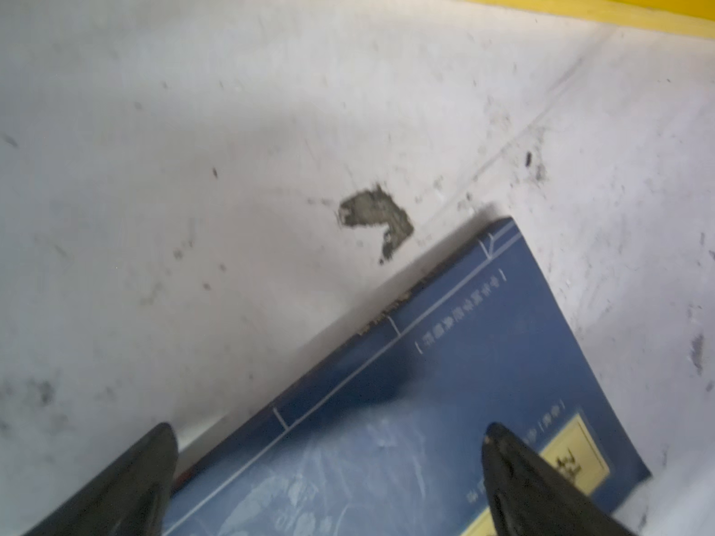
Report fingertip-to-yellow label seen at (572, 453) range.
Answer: Around 11.3 cm
